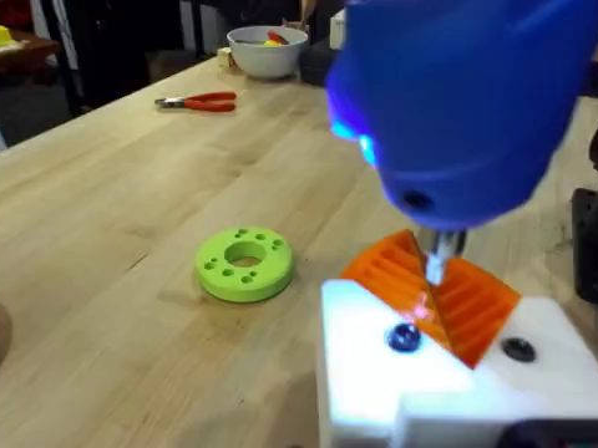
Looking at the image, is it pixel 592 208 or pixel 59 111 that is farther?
pixel 59 111

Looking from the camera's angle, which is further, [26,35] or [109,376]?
[26,35]

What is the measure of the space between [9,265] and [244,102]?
1.517 feet

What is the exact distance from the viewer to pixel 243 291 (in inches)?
14.97

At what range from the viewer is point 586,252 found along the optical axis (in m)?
0.449

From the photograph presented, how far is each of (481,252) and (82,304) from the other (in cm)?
37.7

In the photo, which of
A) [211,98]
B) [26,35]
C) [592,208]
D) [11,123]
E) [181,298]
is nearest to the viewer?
[181,298]

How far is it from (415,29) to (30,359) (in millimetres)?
373

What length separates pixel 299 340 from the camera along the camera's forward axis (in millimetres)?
361

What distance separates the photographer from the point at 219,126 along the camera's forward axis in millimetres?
694

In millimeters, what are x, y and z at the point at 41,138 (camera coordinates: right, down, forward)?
(-364, -121, 644)

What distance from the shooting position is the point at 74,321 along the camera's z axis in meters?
0.371

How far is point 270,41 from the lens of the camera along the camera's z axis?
884mm

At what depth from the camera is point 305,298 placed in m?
0.398

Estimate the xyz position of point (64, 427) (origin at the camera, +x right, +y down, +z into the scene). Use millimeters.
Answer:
(-154, 134, 297)

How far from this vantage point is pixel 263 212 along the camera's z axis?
0.506 m

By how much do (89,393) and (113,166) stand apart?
342mm

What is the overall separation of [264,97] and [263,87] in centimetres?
5.2

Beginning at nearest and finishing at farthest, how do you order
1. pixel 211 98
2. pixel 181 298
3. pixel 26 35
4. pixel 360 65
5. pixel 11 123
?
pixel 360 65, pixel 181 298, pixel 211 98, pixel 26 35, pixel 11 123

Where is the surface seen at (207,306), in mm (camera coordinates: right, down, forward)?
(-78, 71, 387)

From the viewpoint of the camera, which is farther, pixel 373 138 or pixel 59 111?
pixel 59 111

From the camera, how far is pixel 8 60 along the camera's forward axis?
135.6cm

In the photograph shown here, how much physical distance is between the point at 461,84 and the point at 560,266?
445 mm
